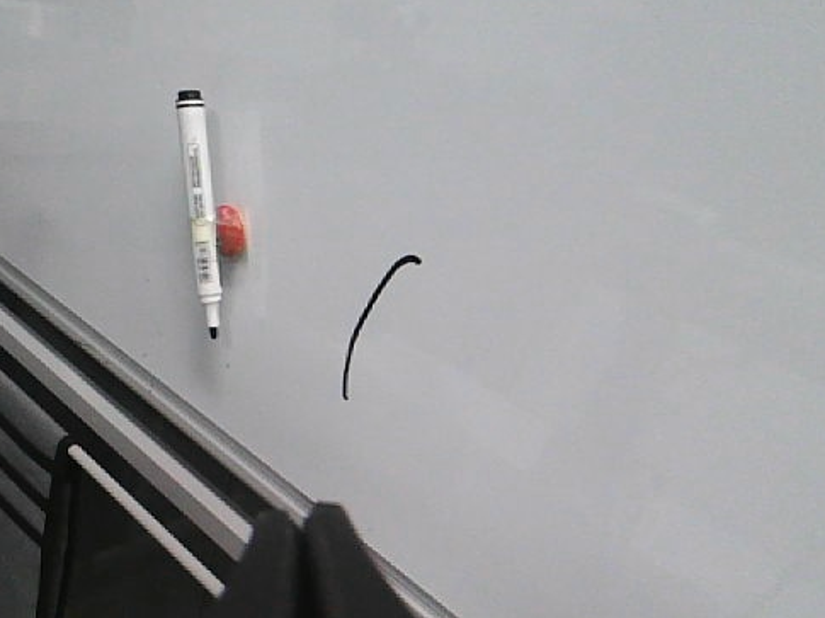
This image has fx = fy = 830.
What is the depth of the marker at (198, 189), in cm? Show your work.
Actual size ≈ 13.3 cm
Opposite edges: (188, 90), (214, 337)
Size in pixels = √((214 − 188)² + (337 − 90)²) = 248 px
Depth = focal length × actual size ÷ size in pixels = 830 × 13.3 ÷ 248 = 44.5 cm
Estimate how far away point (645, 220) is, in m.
0.309
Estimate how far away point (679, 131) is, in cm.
29.7
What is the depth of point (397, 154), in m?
0.382
